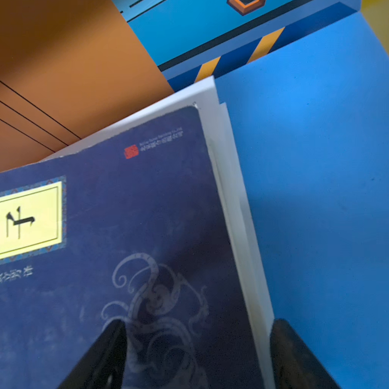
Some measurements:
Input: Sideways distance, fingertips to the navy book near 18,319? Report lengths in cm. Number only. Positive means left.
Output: 7
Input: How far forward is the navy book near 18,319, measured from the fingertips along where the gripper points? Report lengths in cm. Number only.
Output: 1
